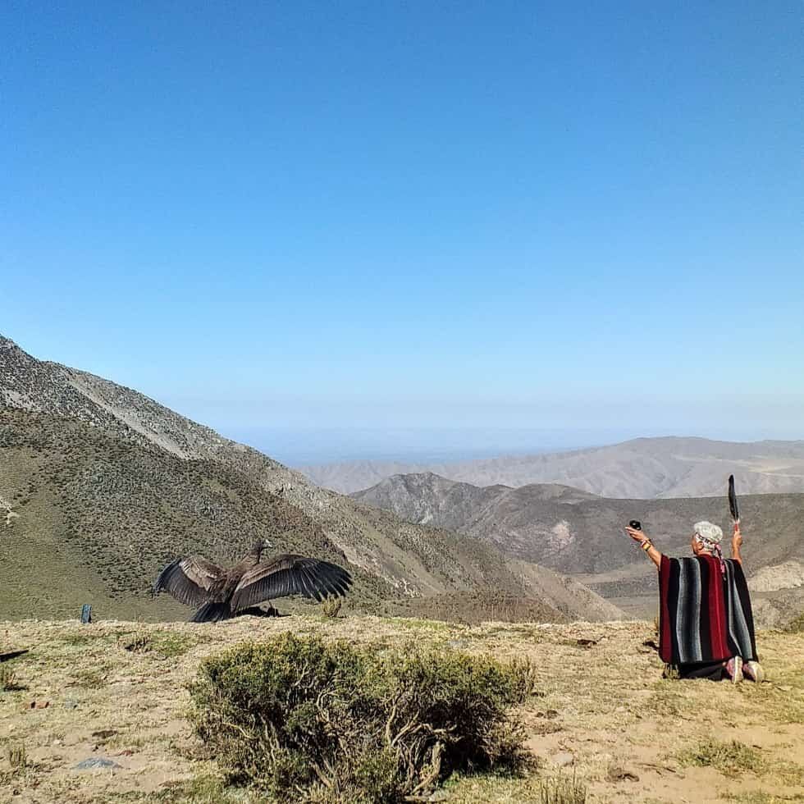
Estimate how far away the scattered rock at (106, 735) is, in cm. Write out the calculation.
Edge pixels: (92, 734), (117, 733)
Physical span: about 23.4 cm
Apparent span = sqrt((117 - 92)^2 + (734 - 733)^2) = 25 px
Focal length: about 670 px
Depth = focal length * physical span / apparent span = 670 * 23.4 / 25 = 627.1 cm
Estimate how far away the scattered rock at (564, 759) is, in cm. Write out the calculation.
Edge pixels: (550, 758), (575, 758)
Physical span: about 21.0 cm
Apparent span = 575 - 550 = 25 px
Depth = focal length * physical span / apparent span = 670 * 21.0 / 25 = 562.8 cm
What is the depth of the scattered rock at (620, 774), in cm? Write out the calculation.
Edge pixels: (606, 777), (639, 777)
Physical span: about 25.5 cm
Apparent span = 639 - 606 = 33 px
Depth = focal length * physical span / apparent span = 670 * 25.5 / 33 = 517.7 cm
